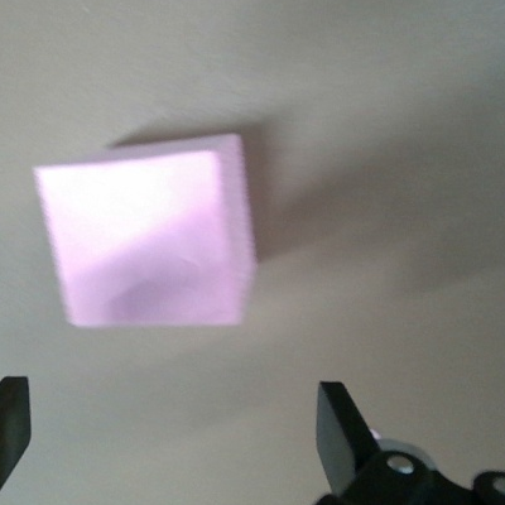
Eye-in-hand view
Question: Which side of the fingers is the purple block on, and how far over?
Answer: Left 0.8 cm.

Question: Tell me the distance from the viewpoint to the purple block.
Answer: Roughly 16.2 cm.

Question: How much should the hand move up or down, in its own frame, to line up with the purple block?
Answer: Up 6.2 cm.

